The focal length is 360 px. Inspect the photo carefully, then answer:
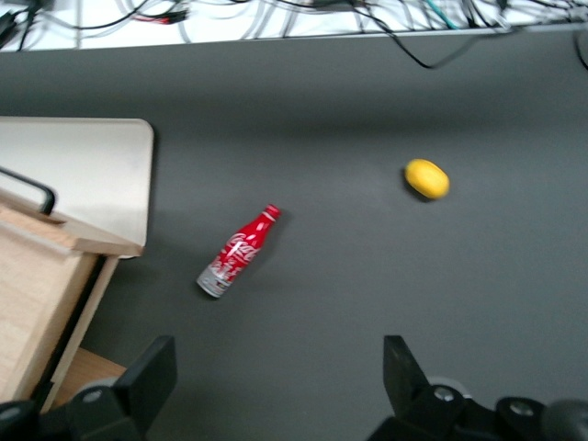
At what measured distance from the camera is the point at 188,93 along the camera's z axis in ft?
2.254

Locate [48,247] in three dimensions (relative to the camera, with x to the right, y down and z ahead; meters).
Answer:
(-0.289, 0.031, 0.406)

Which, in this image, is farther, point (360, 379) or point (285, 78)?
point (285, 78)

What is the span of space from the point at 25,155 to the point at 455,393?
84.0 centimetres

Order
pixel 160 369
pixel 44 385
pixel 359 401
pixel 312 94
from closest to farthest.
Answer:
pixel 160 369, pixel 44 385, pixel 359 401, pixel 312 94

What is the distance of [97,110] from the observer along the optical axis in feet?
2.256

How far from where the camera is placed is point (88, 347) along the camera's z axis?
2.120 feet

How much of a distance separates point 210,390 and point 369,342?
0.981ft

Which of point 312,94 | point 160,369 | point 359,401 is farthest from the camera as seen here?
point 312,94

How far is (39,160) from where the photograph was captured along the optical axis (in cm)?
68.1

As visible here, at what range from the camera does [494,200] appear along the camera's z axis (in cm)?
65.3

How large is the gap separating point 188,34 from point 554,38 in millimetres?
714

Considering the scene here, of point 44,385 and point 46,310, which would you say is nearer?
point 46,310

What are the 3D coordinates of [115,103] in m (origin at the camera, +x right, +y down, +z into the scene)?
(-0.358, -0.231, 0.688)

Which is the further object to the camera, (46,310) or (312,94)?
(312,94)

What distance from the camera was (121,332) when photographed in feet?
2.126

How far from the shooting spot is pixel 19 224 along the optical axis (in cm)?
35.7

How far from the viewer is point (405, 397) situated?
0.108m

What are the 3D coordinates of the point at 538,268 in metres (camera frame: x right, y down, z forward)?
(0.439, 0.087, 0.640)

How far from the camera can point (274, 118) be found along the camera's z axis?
0.678 m

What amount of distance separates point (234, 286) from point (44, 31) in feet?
2.099

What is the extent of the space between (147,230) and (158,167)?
121mm

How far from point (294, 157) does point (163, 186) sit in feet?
0.832
